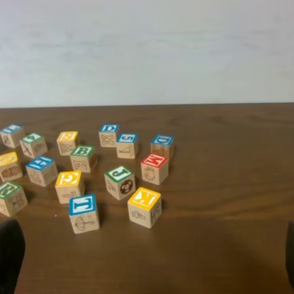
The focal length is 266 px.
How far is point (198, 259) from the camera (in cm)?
27.0
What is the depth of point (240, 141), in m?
0.465
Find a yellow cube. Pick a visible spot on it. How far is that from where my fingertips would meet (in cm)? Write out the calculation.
Where the fingertips would meet: pixel (151, 243), depth ~ 9.5 cm
Yellow cube: pixel (144, 206), depth ~ 29.8 cm
Forward = object depth - fingertip depth = 29.8 - 9.5 = 20.3 cm
Right of the fingertips ~ -0.9 cm
Down from the fingertips ~ 3.4 cm
Straight-line distance = sqrt(forward**2 + right**2 + down**2) = sqrt(20.3**2 + (-0.9)**2 + 3.4**2) = 20.6 cm
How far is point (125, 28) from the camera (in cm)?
53.7
